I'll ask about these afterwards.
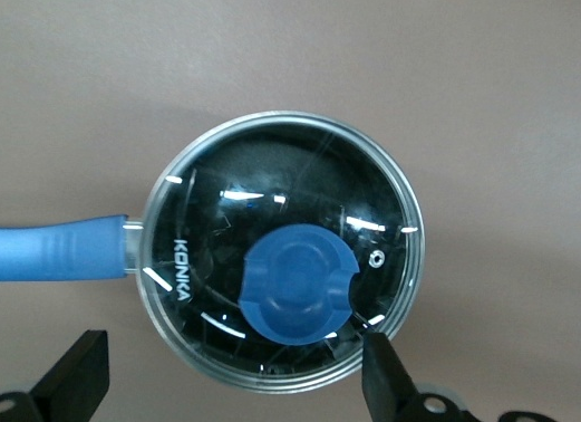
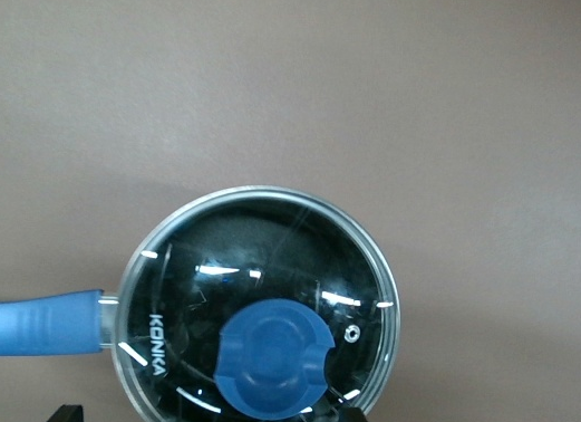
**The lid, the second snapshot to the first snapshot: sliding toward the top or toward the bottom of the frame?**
Toward the top

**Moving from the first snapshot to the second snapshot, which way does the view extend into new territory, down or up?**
Up

